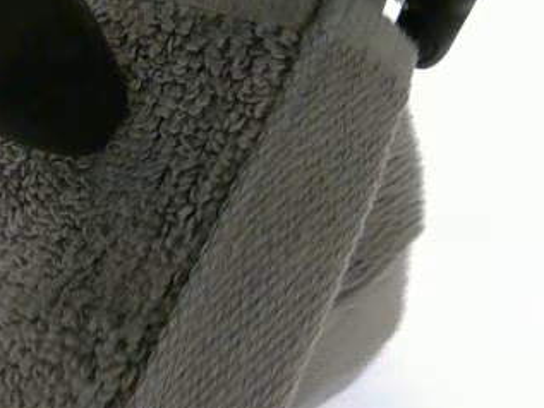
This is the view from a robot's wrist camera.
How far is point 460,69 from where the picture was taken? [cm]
Roughly 44.2 cm.
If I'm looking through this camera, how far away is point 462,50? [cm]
About 46.0 cm from the camera.
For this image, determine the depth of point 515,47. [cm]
Approximately 49.8 cm.
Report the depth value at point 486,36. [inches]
That's 19.3 in.
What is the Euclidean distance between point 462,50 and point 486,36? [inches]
I'd say 1.6 in.
